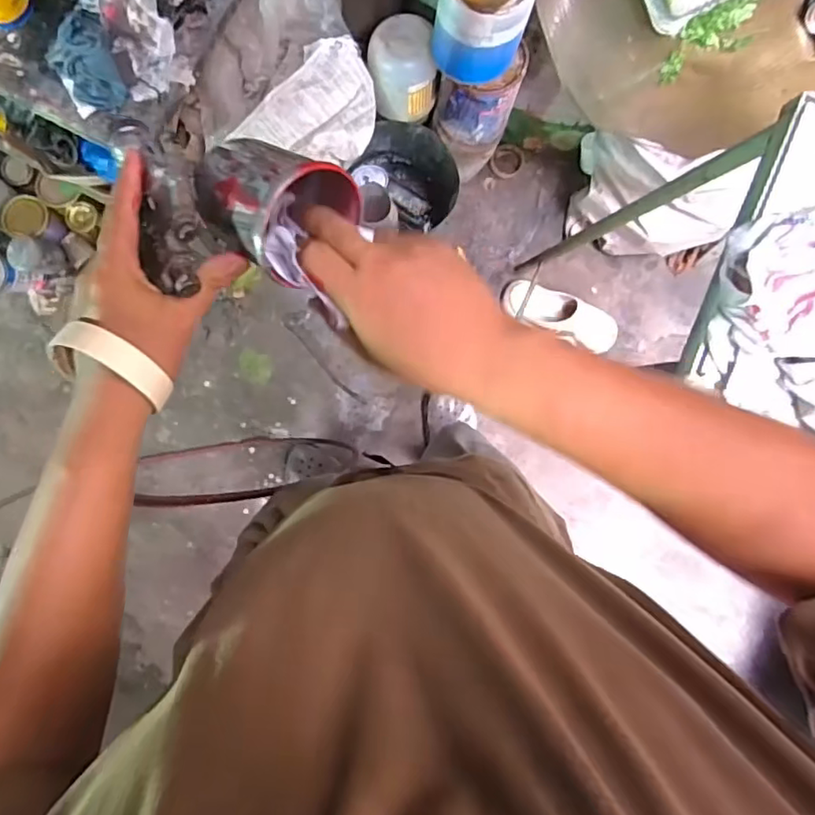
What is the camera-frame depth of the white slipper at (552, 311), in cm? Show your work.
Opposite edges: (503, 290), (617, 338)
True size across the line of sight ≈ 30.6 cm
Size in the image = sqrt((617 - 503)^2 + (338 - 290)^2) = 124 px
Focal length ≈ 590 px
Distance from the camera = focal length * true size / size in the image = 590 * 30.6 / 124 = 145.6 cm
